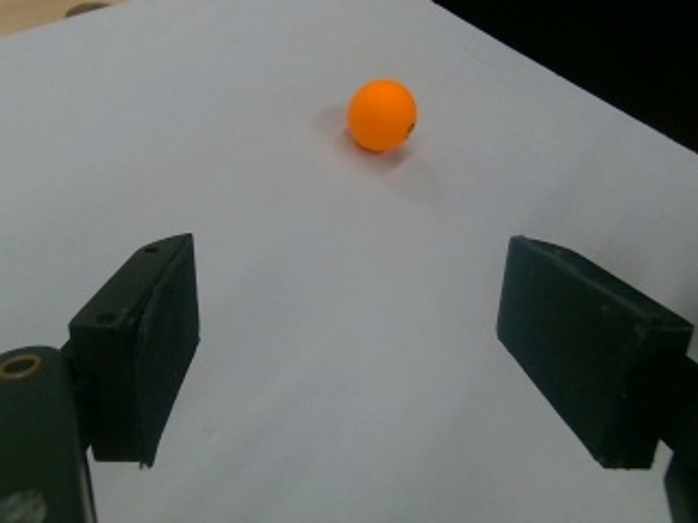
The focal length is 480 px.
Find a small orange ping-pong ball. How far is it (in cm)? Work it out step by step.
Location: (382, 103)
Endpoints: (381, 79), (381, 151)
Size in pixels = 151 - 79 = 72 px
Actual size: about 4.0 cm
Distance = focal length * actual size / size in pixels = 480 * 4.0 / 72 = 26.7 cm
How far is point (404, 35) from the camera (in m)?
0.374
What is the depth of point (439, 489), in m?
0.182
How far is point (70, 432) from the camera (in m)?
0.055
